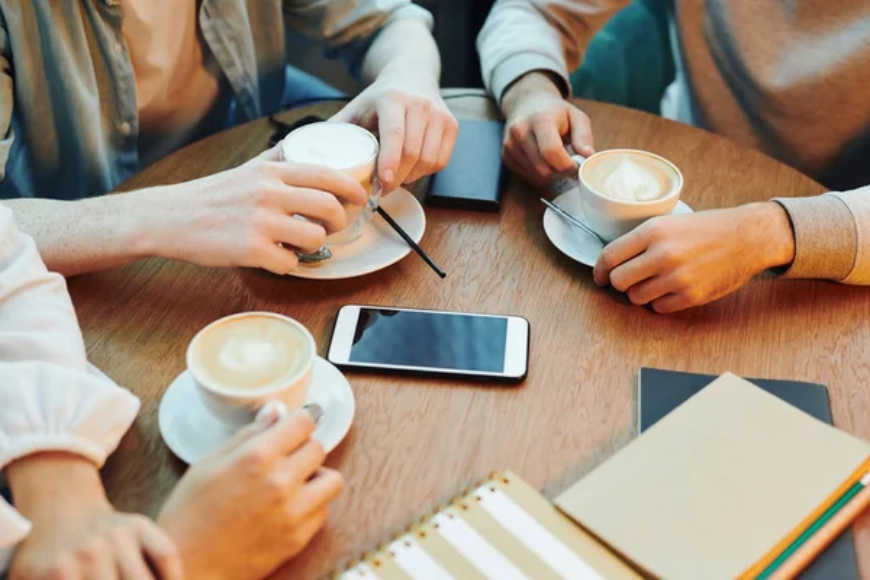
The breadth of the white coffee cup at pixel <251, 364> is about 0.084 m.
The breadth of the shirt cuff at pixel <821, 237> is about 0.066 m.
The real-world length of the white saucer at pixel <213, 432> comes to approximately 0.135 m.
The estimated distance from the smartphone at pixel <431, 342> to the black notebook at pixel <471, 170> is 0.236 m.
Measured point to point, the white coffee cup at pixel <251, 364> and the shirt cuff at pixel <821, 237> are 0.463 m apart.
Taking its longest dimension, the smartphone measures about 0.147 m.
